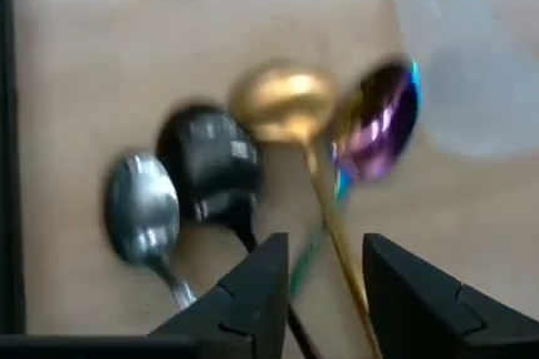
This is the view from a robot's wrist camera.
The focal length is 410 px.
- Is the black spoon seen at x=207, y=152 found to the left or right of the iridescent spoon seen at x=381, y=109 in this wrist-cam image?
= left
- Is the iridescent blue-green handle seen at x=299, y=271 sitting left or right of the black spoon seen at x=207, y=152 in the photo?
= right
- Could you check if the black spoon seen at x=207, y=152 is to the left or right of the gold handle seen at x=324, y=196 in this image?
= left
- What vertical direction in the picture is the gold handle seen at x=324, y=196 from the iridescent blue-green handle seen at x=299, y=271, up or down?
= up
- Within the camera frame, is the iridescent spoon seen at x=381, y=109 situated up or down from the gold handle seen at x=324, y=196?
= up
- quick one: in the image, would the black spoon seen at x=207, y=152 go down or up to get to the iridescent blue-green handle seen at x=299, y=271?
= down
